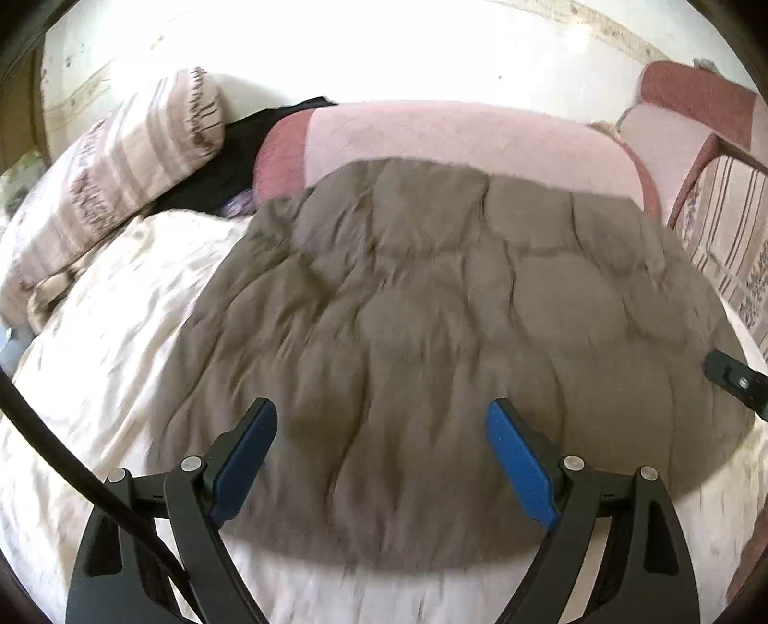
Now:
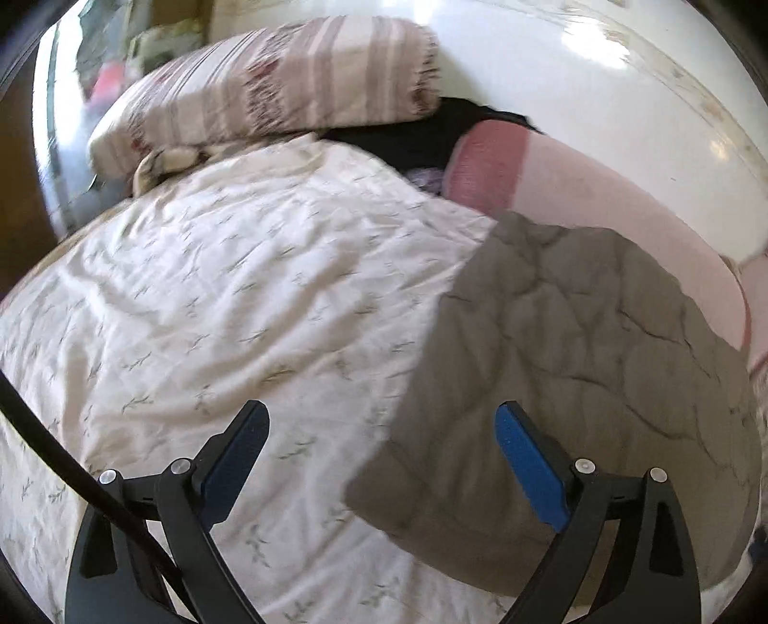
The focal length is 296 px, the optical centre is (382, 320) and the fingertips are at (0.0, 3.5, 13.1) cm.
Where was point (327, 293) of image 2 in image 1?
[162, 349]
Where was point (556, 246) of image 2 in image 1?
[301, 214]
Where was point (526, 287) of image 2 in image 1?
[257, 275]
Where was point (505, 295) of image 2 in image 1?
[231, 295]
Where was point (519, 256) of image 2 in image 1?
[264, 244]
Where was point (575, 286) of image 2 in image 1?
[322, 247]
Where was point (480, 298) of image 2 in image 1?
[206, 309]
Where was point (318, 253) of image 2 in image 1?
[154, 319]
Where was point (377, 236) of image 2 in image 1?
[198, 281]
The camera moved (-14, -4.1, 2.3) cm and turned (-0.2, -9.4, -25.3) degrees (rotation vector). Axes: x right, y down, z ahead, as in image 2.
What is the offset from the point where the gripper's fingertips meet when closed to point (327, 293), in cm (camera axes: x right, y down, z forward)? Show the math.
Same point in image 1: (162, 349)
Lens distortion: too large to triangulate
Estimated depth ≈ 27.1 cm
Right of the camera = (x - centre x) · depth / focal length = (327 - 382) · 27.1 / 296 = -5.0 cm
Down from the camera = (y - centre y) · depth / focal length = (293 - 320) · 27.1 / 296 = -2.5 cm
Offset = (right, down, depth) - fingertips = (-5.0, -2.5, 27.1) - (0.0, 3.5, 13.1) = (-5.0, -6.0, 14.0) cm
Is that point where the fingertips would close? no
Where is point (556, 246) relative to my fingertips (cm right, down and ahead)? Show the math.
Same point in image 1: (301, 214)
Lens distortion: too large to triangulate
Estimated depth ≈ 22.1 cm
Right of the camera ≈ 15.3 cm
Down from the camera ≈ -6.5 cm
Offset = (right, down, depth) - fingertips = (15.3, -6.5, 22.1) - (0.0, 3.5, 13.1) = (15.3, -10.0, 9.0) cm
Is that point where the fingertips would close? no
